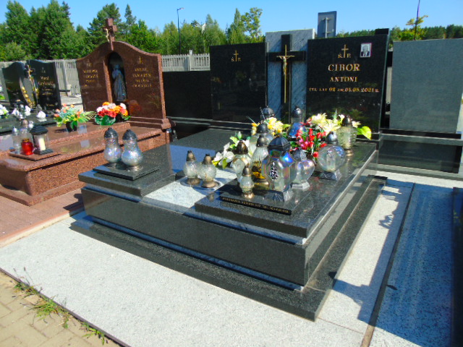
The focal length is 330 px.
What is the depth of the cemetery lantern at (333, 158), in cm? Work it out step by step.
Edge pixels: (334, 132), (321, 177)
Real size ≈ 35.9 cm
Apparent size = √((334 − 321)² + (177 − 132)²) = 47 px
Distance = focal length × real size / apparent size = 330 × 35.9 / 47 = 252.1 cm
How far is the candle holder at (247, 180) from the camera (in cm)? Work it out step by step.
Edge pixels: (245, 166), (252, 197)
Real size ≈ 19.8 cm
Apparent size = √((252 − 245)² + (197 − 166)²) = 32 px
Distance = focal length × real size / apparent size = 330 × 19.8 / 32 = 204.2 cm
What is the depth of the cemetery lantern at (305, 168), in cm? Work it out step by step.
Edge pixels: (303, 149), (303, 190)
Real size ≈ 26.4 cm
Apparent size = 190 − 149 = 41 px
Distance = focal length × real size / apparent size = 330 × 26.4 / 41 = 212.5 cm
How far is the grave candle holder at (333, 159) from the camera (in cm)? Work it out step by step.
Edge pixels: (334, 132), (321, 178)
Real size ≈ 35.8 cm
Apparent size = √((334 − 321)² + (178 − 132)²) = 48 px
Distance = focal length × real size / apparent size = 330 × 35.8 / 48 = 246.1 cm
